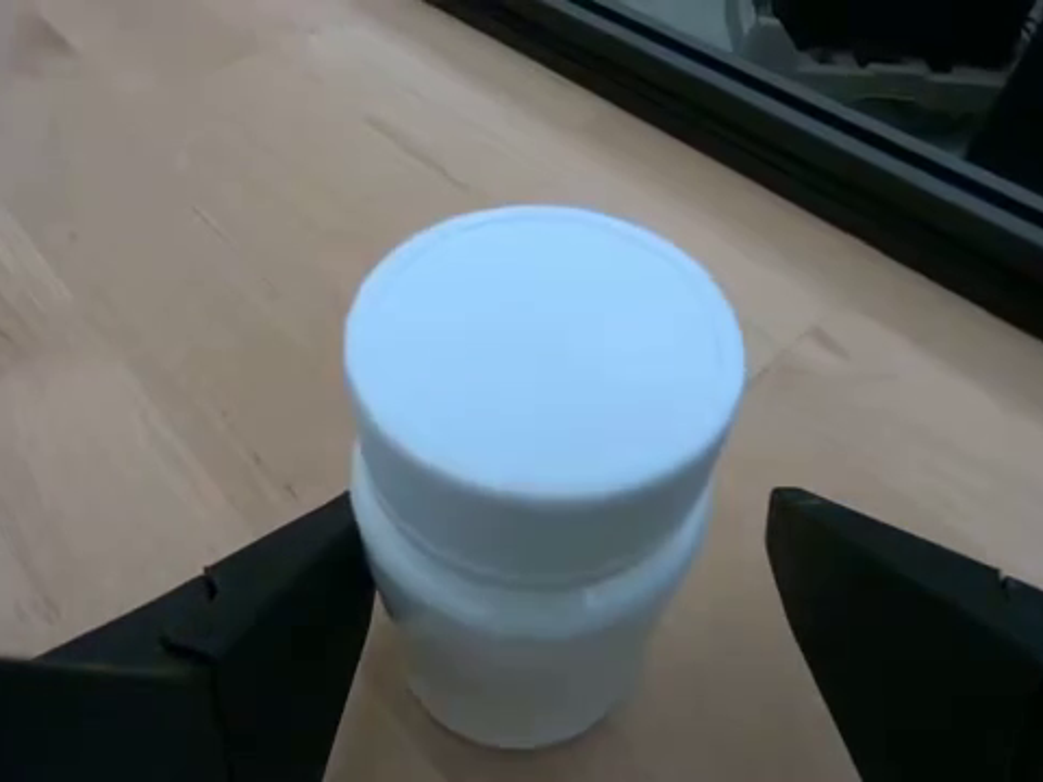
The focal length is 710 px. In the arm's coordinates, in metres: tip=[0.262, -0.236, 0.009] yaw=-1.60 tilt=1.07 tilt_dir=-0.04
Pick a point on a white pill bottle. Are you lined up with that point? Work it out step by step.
White pill bottle: pixel (546, 355)
Going straight down, the gripper lands at: (571, 516)
Gap right in the image: about -0.008 m
Gap up in the image: about -0.013 m, ignoring height (the point only appears above the landing spot because of the viewpoint)
Image right, in the arm's axes = (cos(yaw), sin(yaw)) = (cos(-1.60), sin(-1.60)) = (-0.029, -1.000)
Image up, in the arm's axes = (-sin(yaw), cos(yaw)) = (1.000, -0.029)
Move = gap right * image right + gap up * image up = -0.008 * (-0.029, -1.000) + (-0.013) * (1.000, -0.029) = (-0.013, 0.008) m
Goal = tip + move = (0.262, -0.236) + (-0.013, 0.008) = (0.249, -0.228) m
Distance to move = sqrt((-0.013)^2 + 0.008^2) = 0.015 m
Lined up (within 0.02 m)? 0.015 < 0.02, so yes
